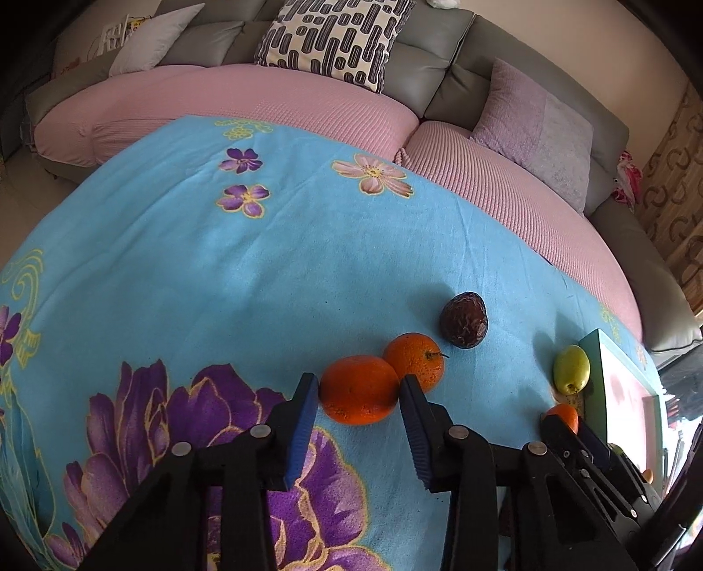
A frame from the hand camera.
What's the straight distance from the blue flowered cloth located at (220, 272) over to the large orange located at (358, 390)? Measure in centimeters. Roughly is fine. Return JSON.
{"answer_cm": 11}
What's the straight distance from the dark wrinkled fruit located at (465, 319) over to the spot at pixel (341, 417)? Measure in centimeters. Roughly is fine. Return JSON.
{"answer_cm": 10}
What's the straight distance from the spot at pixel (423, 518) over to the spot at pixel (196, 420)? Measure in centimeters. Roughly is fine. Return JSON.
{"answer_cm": 13}
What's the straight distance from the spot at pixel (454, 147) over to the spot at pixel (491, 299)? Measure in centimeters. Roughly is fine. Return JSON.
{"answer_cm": 40}
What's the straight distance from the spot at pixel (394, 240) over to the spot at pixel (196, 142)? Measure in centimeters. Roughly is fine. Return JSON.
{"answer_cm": 24}
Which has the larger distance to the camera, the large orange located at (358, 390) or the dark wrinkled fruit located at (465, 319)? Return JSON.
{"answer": "dark wrinkled fruit"}
